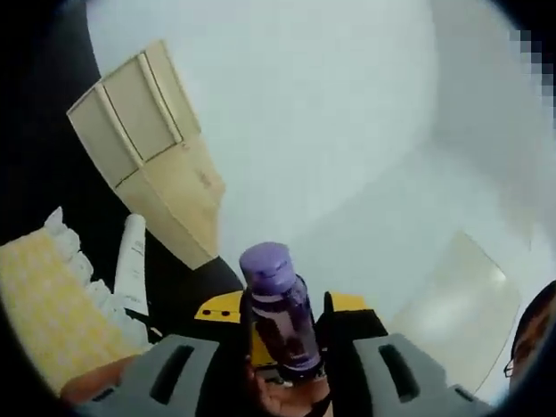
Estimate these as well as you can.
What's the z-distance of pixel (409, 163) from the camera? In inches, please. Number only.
35.4
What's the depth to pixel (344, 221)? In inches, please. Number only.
30.9
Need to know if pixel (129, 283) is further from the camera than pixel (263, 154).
No.
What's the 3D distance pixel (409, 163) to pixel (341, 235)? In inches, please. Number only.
26.0
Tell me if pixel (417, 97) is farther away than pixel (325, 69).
Yes.
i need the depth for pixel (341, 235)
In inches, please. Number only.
29.3
